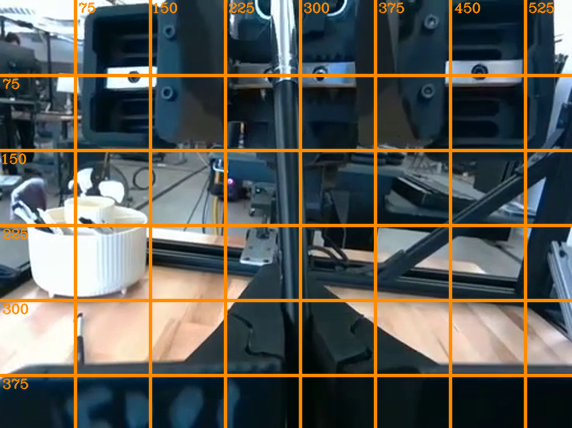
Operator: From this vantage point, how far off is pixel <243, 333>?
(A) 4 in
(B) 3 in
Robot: B
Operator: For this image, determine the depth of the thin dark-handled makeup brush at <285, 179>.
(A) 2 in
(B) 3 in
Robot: B
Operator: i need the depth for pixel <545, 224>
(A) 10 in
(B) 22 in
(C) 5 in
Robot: B
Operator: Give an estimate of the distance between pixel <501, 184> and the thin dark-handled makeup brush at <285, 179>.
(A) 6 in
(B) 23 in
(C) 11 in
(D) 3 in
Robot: B
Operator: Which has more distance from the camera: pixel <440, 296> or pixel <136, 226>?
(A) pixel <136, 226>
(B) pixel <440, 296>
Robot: B
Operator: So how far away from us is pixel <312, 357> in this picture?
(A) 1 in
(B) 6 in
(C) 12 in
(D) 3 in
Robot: D
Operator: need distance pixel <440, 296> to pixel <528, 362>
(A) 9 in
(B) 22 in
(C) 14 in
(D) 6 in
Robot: D
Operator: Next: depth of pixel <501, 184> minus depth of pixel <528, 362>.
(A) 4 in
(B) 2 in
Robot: A
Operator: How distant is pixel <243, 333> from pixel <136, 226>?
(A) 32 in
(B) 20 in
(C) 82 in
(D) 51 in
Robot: B
